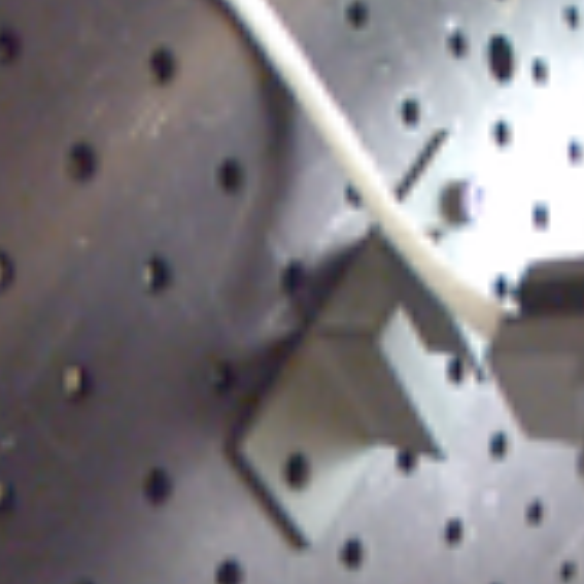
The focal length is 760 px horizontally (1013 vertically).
The point at [465, 371] appears at a camera distance of 211 millimetres.
The range from the camera to the point at [407, 479] is 201 millimetres.
From the point at [198, 277] to the point at [10, 54] it is 56 millimetres.
In the comparison between the point at [198, 277] and the point at [565, 219], the closer to the camera is the point at [198, 277].
In the depth comparison of the point at [529, 3] and the point at [10, 54], the closer one is the point at [10, 54].
The real-world distance between the point at [529, 3] and the point at [320, 493] is approximately 133 millimetres.
The distance from the camera to the point at [320, 493] is 183 millimetres.
